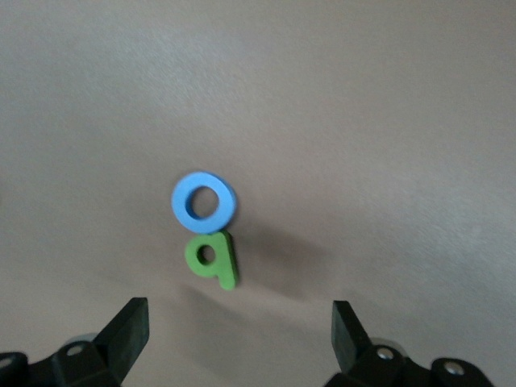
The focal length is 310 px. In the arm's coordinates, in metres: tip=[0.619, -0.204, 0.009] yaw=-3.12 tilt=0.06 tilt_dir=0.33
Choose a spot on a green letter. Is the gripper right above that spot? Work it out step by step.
Green letter: pixel (214, 258)
Spot straight below the gripper: (244, 303)
Offset right in the image ≈ -0.016 m
Offset up in the image ≈ 0.027 m
Image right, in the arm's axes = (cos(yaw), sin(yaw)) = (cos(-3.12), sin(-3.12)) = (-1.000, -0.022)
Image up, in the arm's axes = (-sin(yaw), cos(yaw)) = (0.022, -1.000)
Move = offset right × image right + offset up × image up = -0.016 × (-1.000, -0.022) + 0.027 × (0.022, -1.000) = (0.017, -0.027) m
Goal = tip + move = (0.619, -0.204) + (0.017, -0.027) = (0.636, -0.231) m
Distance to move = √(0.017² + (-0.027)²) = 0.032 m
Lined up (within 0.02 m)? 0.032 ≥ 0.02, so no
